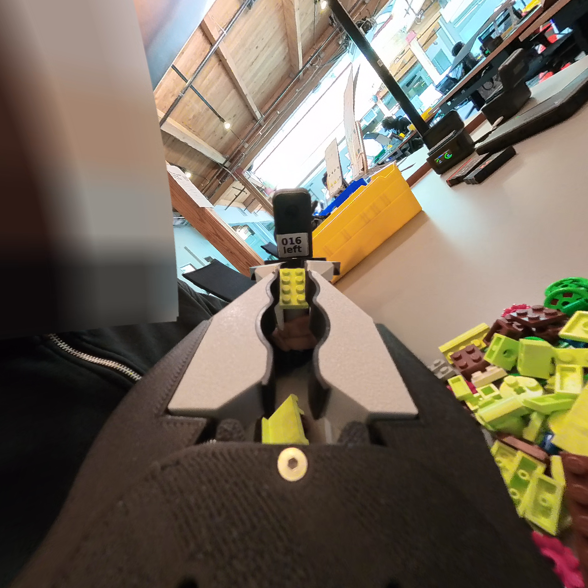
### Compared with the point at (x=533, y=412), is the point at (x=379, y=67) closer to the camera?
No.

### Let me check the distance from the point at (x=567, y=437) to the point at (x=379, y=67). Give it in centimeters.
176.2 cm.

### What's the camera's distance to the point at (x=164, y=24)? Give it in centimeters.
176.9 cm.

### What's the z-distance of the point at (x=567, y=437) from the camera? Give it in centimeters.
9.0 cm.

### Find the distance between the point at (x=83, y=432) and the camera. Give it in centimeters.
17.3 cm.

